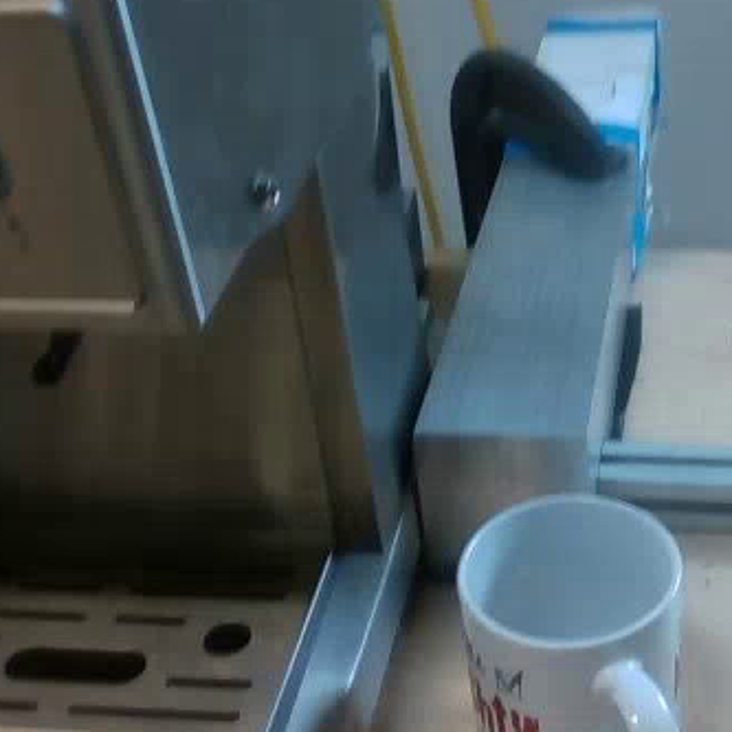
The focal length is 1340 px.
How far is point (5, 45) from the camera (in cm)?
32.7
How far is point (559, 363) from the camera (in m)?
0.613
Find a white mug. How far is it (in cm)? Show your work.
Location: (574, 577)
Edges: (471, 678), (677, 674)
Apparent span = sqrt((677 - 471)**2 + (678 - 674)**2) = 206 px
Physical span ~ 7.5 cm
Distance from the camera = focal length * physical span / apparent span = 1340 * 7.5 / 206 = 48.8 cm
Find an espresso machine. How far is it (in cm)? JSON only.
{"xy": [91, 363], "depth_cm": 52.6}
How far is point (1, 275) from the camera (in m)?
0.371
